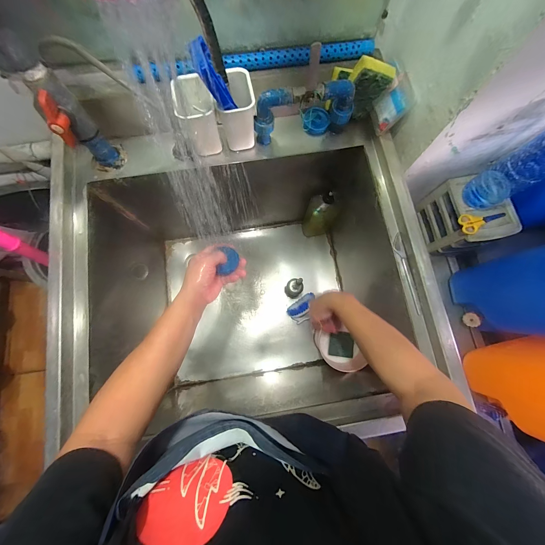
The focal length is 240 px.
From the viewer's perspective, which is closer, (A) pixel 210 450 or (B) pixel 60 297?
(A) pixel 210 450

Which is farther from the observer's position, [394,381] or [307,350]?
[307,350]

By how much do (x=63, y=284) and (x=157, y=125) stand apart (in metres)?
0.39

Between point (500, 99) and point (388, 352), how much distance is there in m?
0.43

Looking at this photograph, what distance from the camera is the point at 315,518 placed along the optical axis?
0.18 meters

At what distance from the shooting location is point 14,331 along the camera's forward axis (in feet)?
4.46

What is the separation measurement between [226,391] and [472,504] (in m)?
0.74

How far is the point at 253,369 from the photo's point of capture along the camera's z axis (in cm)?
83.7

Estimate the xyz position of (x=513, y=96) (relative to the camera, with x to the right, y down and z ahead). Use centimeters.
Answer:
(38.1, -27.8, 38.1)

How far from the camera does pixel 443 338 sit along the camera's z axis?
43.8cm

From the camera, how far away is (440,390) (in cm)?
30.8

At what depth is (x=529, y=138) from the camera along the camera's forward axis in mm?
489

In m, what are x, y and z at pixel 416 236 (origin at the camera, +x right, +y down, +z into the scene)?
(0.288, -0.072, 0.480)

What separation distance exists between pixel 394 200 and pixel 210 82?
41.1 cm

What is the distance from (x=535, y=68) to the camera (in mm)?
338

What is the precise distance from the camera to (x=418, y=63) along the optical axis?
0.45 m

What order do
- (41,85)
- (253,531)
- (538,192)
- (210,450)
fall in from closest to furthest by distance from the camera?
(253,531), (210,450), (41,85), (538,192)

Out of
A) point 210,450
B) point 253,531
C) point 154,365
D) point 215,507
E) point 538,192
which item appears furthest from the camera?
point 538,192

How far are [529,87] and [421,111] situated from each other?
0.470ft

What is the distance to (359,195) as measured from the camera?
632mm

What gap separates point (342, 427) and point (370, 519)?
0.835ft

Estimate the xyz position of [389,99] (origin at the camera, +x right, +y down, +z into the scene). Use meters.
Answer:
(0.236, -0.351, 0.487)

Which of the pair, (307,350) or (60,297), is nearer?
(60,297)
